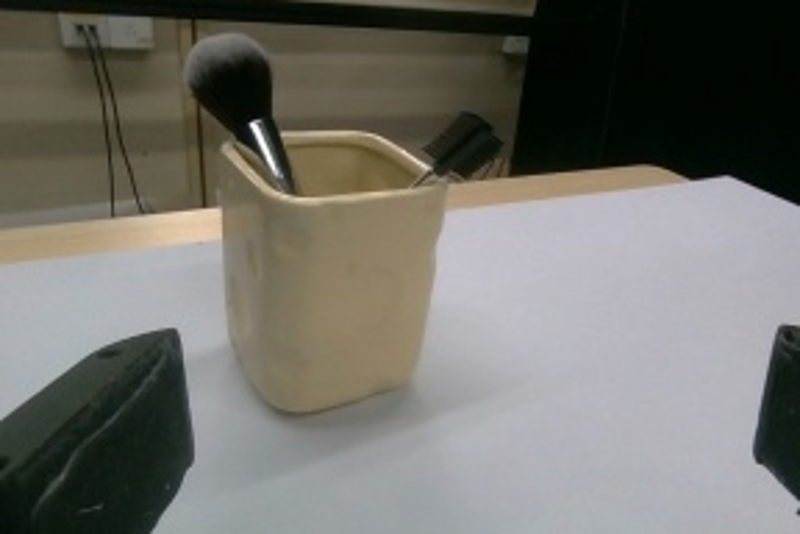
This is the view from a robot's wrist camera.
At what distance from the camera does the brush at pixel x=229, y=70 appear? 0.242 m.
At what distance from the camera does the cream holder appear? 0.228 m.
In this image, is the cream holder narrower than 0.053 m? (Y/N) N.
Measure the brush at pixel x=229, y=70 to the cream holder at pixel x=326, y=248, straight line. Just about 0.086 m.
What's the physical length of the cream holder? close to 0.131 m
